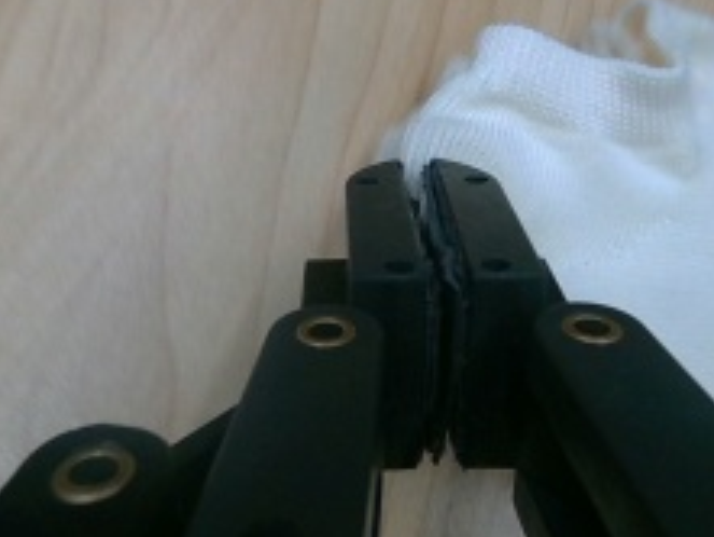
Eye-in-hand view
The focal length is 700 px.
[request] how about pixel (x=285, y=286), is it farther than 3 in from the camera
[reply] yes
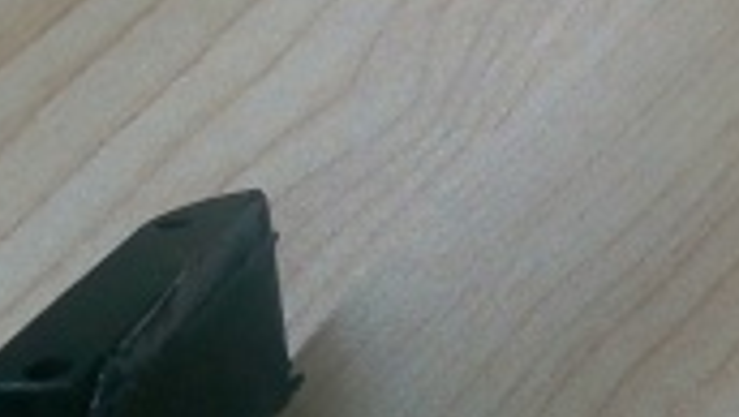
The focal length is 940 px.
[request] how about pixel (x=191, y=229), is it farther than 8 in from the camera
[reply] no
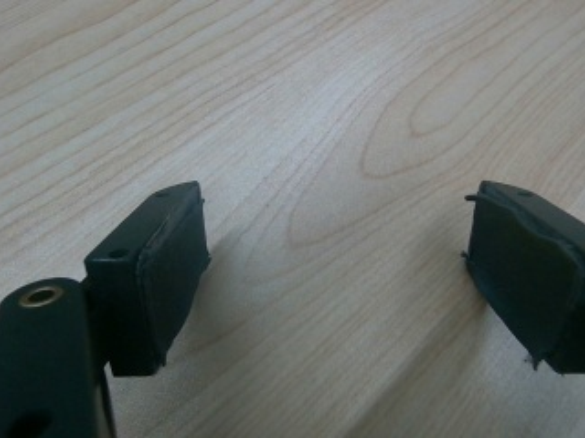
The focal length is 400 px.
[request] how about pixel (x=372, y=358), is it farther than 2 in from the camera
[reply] yes
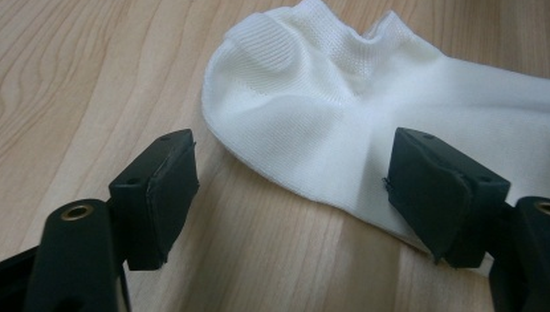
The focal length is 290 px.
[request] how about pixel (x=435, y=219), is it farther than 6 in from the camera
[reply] no
